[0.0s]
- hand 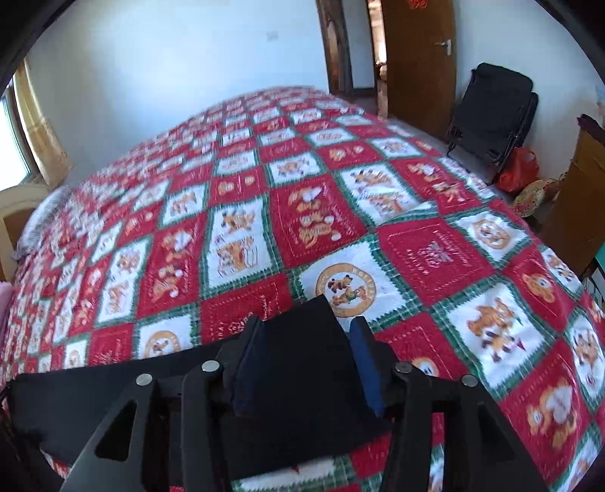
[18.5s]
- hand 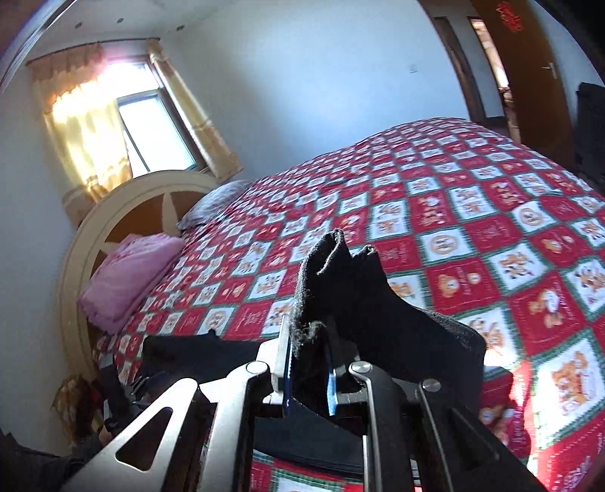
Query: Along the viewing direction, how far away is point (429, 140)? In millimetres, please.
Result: 778 millimeters.
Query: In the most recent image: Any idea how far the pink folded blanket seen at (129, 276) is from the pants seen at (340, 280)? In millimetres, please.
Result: 984 millimeters.
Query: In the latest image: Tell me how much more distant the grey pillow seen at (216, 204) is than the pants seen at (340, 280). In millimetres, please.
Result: 1278 millimeters.
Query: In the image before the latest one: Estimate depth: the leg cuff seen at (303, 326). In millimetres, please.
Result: 177 millimeters.
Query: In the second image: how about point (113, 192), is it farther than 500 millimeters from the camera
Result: Yes.
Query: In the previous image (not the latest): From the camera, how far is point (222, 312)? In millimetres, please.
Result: 211 millimeters.
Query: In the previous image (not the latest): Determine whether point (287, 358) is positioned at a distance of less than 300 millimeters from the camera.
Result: Yes.
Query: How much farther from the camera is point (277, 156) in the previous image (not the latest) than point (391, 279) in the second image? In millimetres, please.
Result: 61 millimeters.
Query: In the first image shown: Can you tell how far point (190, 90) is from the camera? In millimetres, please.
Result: 1423 millimeters.
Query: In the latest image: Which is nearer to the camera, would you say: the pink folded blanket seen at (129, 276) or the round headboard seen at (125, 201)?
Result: The pink folded blanket.
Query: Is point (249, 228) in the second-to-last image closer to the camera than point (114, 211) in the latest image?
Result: Yes.
